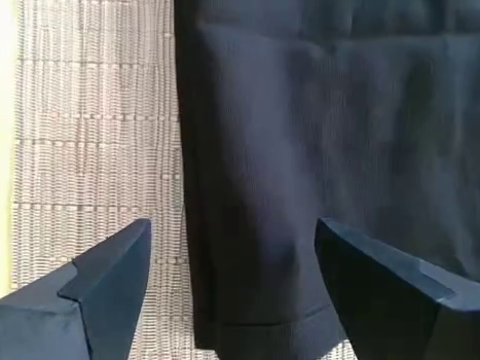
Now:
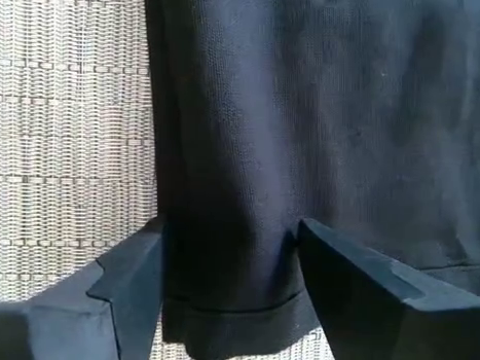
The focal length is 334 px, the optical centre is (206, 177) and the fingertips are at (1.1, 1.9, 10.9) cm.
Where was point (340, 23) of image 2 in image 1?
[340, 72]
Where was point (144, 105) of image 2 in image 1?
[174, 146]
